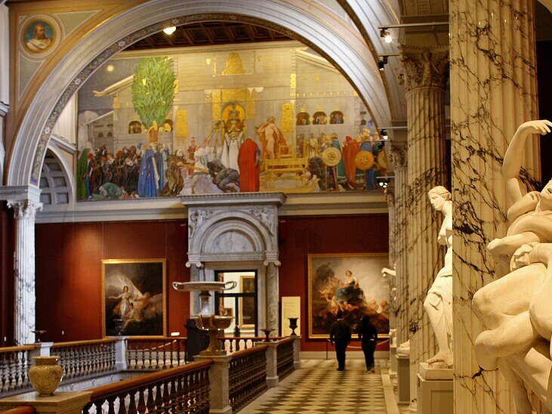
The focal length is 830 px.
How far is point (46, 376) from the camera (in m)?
6.086
